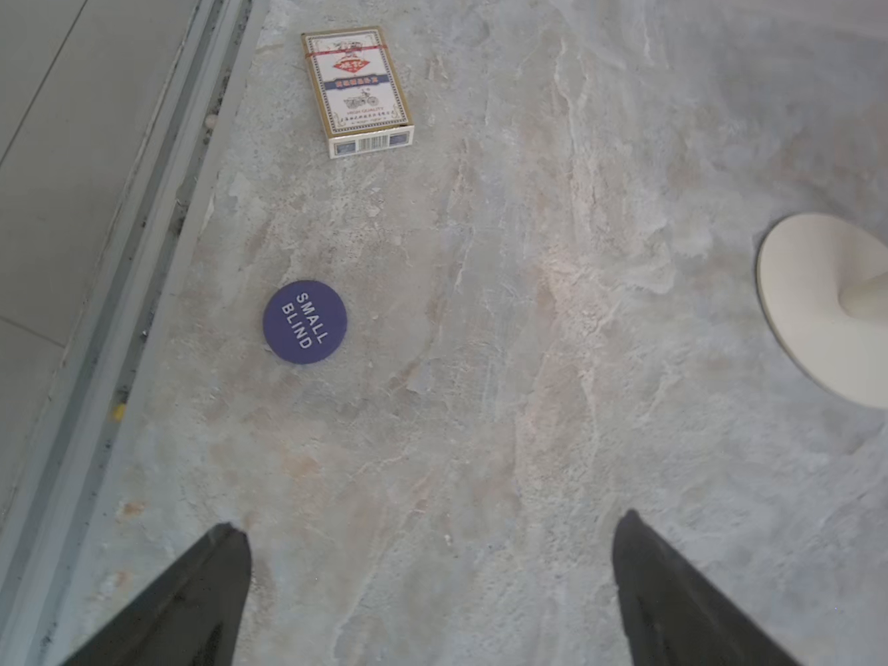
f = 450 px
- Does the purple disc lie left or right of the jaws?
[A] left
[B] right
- [A]
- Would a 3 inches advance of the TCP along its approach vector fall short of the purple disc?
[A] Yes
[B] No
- [A]
